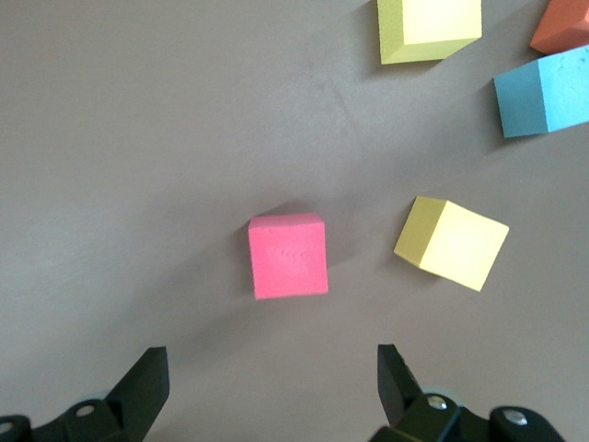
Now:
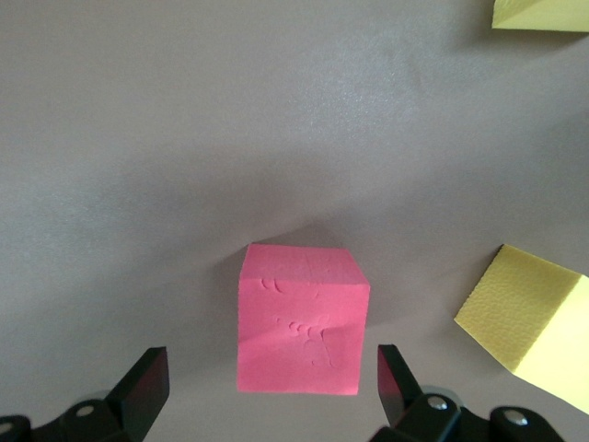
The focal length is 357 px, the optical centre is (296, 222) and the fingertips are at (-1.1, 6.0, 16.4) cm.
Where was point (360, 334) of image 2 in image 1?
[323, 253]
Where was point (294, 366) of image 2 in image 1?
[288, 277]
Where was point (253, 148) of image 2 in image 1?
[246, 156]
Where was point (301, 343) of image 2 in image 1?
[289, 262]
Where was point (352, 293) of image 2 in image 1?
[314, 228]
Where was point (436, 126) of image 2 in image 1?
[358, 127]
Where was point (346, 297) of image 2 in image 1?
[311, 231]
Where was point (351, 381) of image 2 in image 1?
[322, 283]
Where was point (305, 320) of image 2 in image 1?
[290, 249]
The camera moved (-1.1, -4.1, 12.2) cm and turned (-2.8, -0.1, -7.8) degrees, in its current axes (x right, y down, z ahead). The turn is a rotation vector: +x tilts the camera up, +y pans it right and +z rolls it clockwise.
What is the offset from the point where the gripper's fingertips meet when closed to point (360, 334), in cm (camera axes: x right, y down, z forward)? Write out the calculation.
Same point in image 1: (323, 253)
Lens distortion: small
Without the rotation = (323, 253) rotated by (2.8, 0.1, 7.8) degrees = (320, 239)
Parallax in y = 239 - 334 = -95 px
Pixels from centre = 239 - 222 = 17 px
Depth = (focal length * move down - pixels from centre * move ahead) / parallax = (357 * (-4.1) - 17 * 12.2) / (-95) = (-1463.7 - 207.4) / (-95) = -1671.1 / (-95) = 17.6 cm
Right of the camera = (x - centre x) * depth / focal length = (360 - 296) * 17.6 / 357 = 3.2 cm
Down from the camera = (y - centre y) * depth / focal length = (334 - 222) * 17.6 / 357 = 5.5 cm
Offset = (right, down, depth) - fingertips = (3.2, 5.5, 17.6) - (-1.1, 6.0, 16.4) = (4.3, -0.5, 1.2) cm
Is that point where the fingertips would close? maybe
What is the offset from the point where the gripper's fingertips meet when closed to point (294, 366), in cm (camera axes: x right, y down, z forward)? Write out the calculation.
Same point in image 1: (288, 277)
Lens distortion: small
Without the rotation = (288, 277) rotated by (2.8, 0.1, 7.8) degrees = (283, 258)
Parallax in y = 258 - 366 = -108 px
Pixels from centre = 258 - 222 = 36 px
Depth = (focal length * move down - pixels from centre * move ahead) / parallax = (357 * (-4.1) - 36 * 12.2) / (-108) = (-1463.7 - 439.2) / (-108) = -1902.9 / (-108) = 17.6 cm
Right of the camera = (x - centre x) * depth / focal length = (294 - 296) * 17.6 / 357 = -0.1 cm
Down from the camera = (y - centre y) * depth / focal length = (366 - 222) * 17.6 / 357 = 7.1 cm
Offset = (right, down, depth) - fingertips = (-0.1, 7.1, 17.6) - (-1.1, 6.0, 16.4) = (1.0, 1.1, 1.2) cm
Is that point where the fingertips would close? maybe
